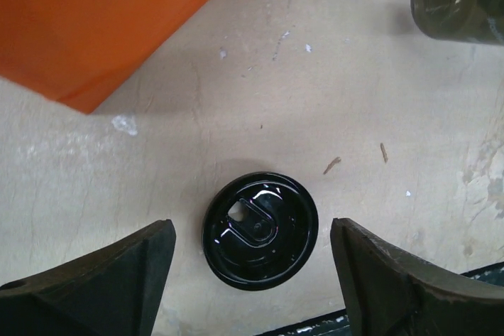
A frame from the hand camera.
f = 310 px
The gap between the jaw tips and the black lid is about 0.096 meters.
